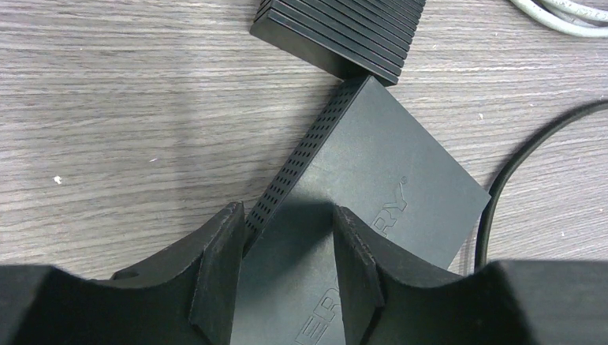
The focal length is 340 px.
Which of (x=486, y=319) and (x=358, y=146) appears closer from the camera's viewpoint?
(x=486, y=319)

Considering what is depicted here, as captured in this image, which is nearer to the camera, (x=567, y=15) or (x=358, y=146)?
(x=358, y=146)

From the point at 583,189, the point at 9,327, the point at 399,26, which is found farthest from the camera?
the point at 583,189

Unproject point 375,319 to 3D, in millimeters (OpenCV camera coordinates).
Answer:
(15, 31, 72)

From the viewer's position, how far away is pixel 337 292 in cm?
15.7

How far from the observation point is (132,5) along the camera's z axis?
13.4cm

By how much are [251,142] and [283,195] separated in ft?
0.106

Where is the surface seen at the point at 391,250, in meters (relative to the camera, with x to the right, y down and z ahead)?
(0.024, 0.021, 0.094)

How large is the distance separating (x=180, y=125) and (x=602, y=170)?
0.998ft

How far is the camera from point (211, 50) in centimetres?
14.8

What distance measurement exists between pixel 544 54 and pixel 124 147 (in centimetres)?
25.7

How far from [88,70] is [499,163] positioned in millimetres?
231

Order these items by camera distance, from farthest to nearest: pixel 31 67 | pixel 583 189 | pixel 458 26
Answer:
pixel 583 189 → pixel 458 26 → pixel 31 67

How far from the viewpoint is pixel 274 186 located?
15.7cm

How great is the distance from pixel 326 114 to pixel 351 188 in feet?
0.121

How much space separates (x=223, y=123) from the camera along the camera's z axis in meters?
0.153

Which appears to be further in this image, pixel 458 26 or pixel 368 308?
pixel 458 26

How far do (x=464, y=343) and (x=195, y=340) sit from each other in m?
0.055

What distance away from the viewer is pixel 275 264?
14.3cm

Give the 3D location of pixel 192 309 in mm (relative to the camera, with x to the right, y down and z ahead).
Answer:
(-24, 29, 71)

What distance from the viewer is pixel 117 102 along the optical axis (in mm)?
136

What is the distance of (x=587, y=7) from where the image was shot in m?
0.230

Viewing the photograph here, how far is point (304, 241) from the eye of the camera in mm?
147
